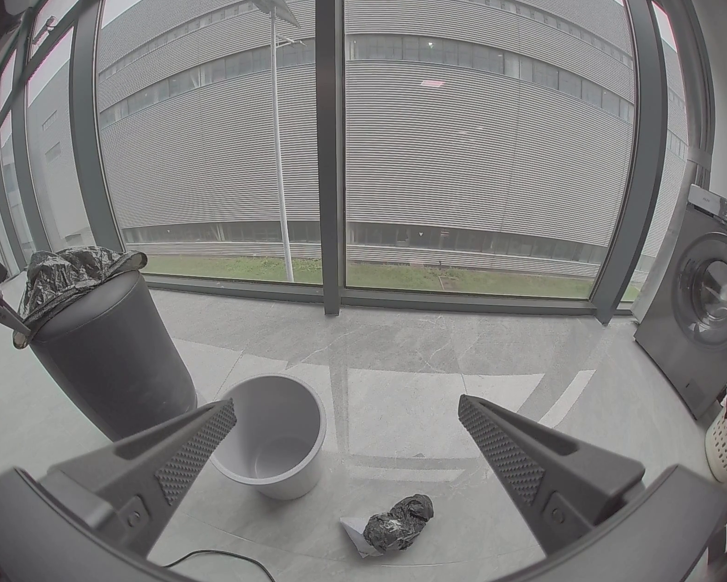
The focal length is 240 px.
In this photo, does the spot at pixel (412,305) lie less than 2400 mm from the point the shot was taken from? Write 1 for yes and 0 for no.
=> 1
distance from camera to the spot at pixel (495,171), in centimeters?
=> About 82.4 cm.
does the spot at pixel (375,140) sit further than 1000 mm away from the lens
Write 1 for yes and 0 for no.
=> 0
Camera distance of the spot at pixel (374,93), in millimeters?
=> About 704 mm.
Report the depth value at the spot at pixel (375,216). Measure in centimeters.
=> About 94.8 cm.
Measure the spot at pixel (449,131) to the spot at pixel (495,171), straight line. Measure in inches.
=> About 9.6 in.
